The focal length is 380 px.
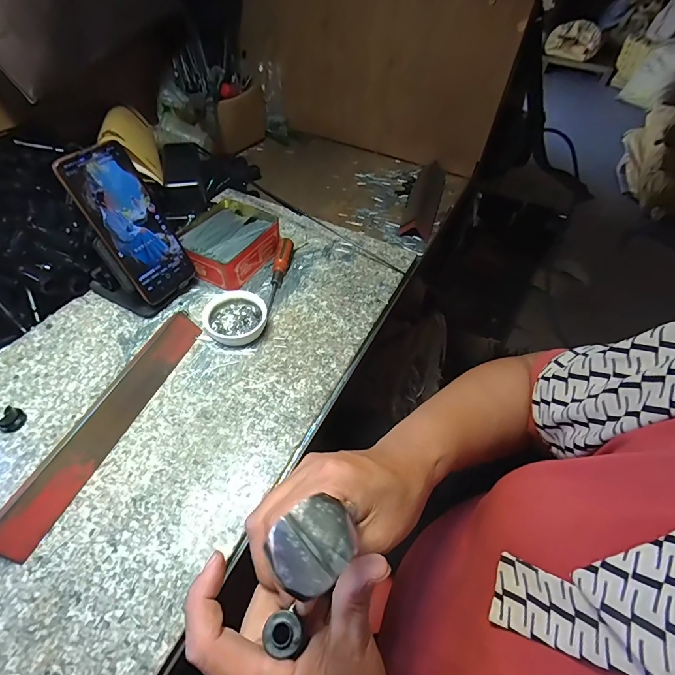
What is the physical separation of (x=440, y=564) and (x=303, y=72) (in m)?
0.946

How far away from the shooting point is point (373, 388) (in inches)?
38.24

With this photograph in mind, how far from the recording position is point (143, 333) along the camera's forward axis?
455mm

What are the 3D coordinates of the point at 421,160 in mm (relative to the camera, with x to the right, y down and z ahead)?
(213, -451, 975)

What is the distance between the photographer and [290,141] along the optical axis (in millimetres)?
876

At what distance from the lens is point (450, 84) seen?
77.5 cm

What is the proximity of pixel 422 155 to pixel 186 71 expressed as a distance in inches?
22.07

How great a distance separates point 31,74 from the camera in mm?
474

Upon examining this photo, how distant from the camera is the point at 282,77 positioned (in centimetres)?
86.2

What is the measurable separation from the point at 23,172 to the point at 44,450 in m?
0.398

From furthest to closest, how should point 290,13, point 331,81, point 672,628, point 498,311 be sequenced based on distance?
point 498,311
point 331,81
point 290,13
point 672,628

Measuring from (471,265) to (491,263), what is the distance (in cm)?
9.0

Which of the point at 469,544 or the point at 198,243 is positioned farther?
the point at 198,243

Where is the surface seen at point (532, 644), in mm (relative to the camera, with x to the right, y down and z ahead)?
(108, 171, 212)

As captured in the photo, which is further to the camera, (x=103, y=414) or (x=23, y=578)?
(x=103, y=414)

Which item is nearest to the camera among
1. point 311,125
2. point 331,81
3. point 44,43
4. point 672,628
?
point 672,628

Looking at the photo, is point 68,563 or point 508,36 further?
point 508,36

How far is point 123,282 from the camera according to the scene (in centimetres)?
43.5

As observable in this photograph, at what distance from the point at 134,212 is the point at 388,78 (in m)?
0.644

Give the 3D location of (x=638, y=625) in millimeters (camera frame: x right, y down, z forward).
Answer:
(131, 125, 167)

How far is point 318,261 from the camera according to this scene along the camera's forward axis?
55.9 cm

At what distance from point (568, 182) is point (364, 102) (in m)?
0.465

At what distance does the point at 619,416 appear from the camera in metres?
0.247
